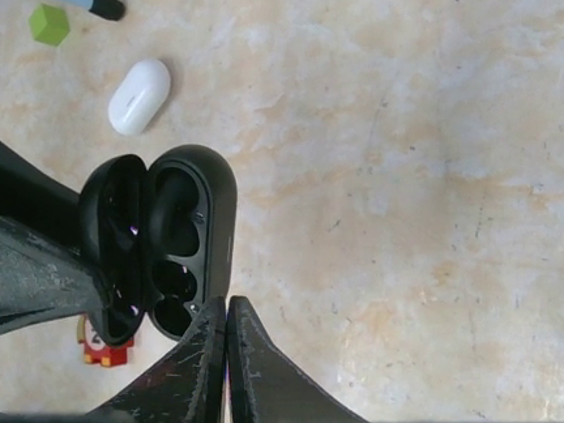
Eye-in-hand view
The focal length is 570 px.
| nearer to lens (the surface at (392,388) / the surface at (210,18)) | surface at (392,388) |
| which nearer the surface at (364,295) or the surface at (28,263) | surface at (28,263) |
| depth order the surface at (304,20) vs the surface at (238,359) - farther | surface at (304,20) |
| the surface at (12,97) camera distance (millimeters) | 583 |
